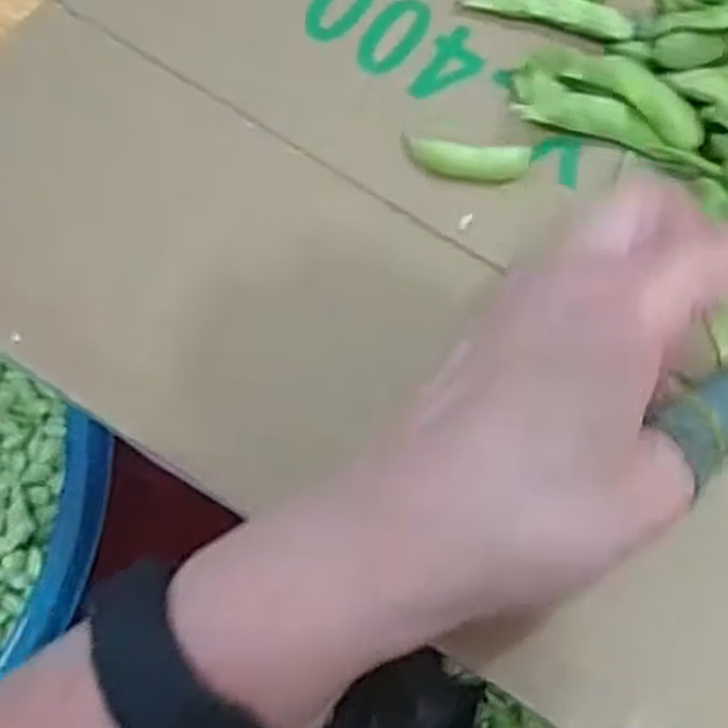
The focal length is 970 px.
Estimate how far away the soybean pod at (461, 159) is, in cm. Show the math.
Endpoints: (406, 155), (531, 165)
Real size ≈ 4.4 cm
Size in the image = √((531 - 406)² + (165 - 155)²) = 125 px
Distance from the camera = focal length × real size / size in the image = 970 × 4.4 / 125 = 34.1 cm
